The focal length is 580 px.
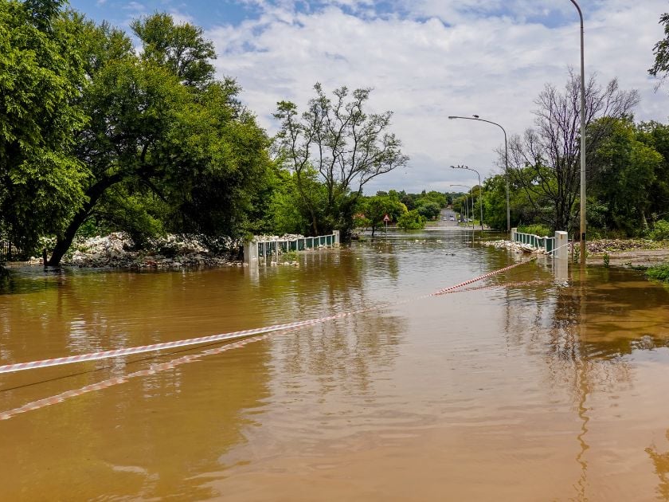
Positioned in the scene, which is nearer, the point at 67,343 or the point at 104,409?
the point at 104,409

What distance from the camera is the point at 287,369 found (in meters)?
7.46

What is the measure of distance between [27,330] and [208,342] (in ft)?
12.9

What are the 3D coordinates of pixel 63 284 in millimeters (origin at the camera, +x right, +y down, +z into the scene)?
(-9179, 1146, 19452)

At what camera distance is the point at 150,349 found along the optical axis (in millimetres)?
8664

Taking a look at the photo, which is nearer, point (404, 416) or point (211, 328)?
point (404, 416)

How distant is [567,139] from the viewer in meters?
34.0

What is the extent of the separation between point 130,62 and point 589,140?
89.1 feet

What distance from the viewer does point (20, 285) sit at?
62.6 ft

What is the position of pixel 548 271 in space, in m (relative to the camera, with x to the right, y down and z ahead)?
(7.40, 0.70, 20.36)

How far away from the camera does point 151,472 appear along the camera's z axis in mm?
4387

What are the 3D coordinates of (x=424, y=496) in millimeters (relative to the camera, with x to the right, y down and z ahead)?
(614, 1667, 3978)

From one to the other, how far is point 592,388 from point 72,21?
2619 cm

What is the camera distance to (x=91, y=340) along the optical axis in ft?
31.2

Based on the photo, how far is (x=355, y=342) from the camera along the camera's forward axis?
9.11 metres

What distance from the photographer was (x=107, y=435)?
5151mm

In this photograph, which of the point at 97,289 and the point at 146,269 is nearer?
the point at 97,289

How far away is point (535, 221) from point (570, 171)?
21.2 metres

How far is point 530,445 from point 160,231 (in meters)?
30.2

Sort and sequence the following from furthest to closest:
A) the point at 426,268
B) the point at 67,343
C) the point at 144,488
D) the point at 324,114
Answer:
the point at 324,114 → the point at 426,268 → the point at 67,343 → the point at 144,488

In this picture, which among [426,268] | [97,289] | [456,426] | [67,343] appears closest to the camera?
[456,426]

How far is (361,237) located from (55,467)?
55.6m

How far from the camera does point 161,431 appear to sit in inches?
206
